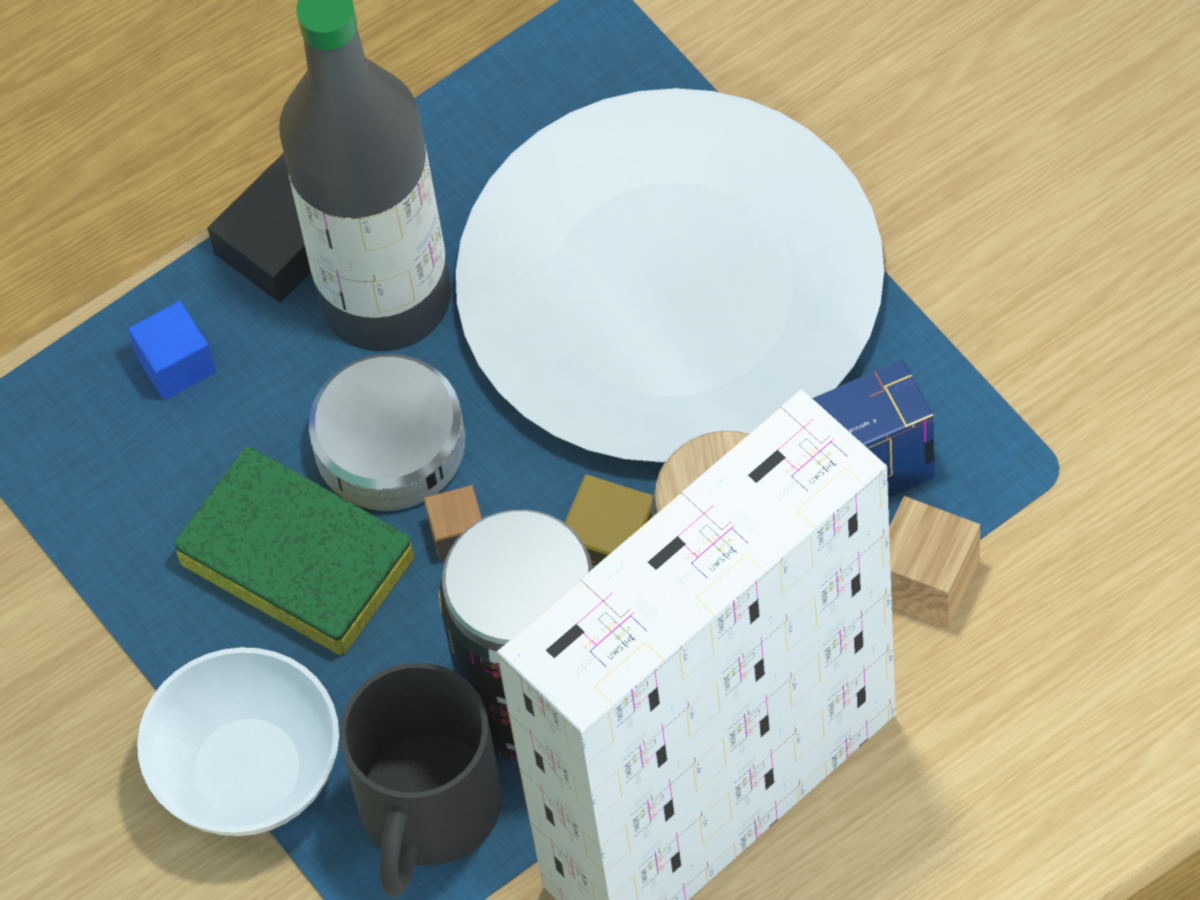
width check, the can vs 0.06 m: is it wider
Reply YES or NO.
YES
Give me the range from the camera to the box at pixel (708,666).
About 2.5 m.
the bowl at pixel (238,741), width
Something like 0.1 m.
